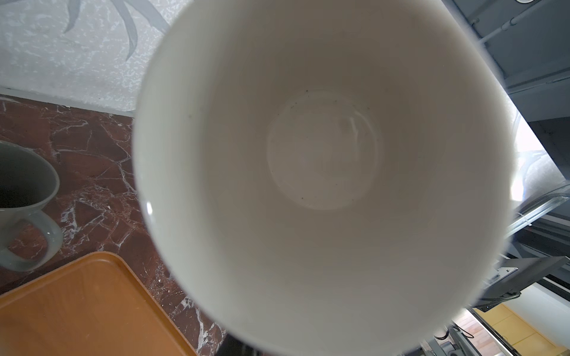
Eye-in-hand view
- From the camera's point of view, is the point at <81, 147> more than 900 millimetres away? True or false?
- False.
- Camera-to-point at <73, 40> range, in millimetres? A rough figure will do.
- 390 millimetres.
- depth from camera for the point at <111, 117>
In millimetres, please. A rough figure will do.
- 519 millimetres.
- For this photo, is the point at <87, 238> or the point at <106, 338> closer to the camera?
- The point at <106, 338>.
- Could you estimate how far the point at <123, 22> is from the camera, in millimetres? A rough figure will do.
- 427 millimetres.
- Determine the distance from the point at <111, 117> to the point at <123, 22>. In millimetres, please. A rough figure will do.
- 217 millimetres.
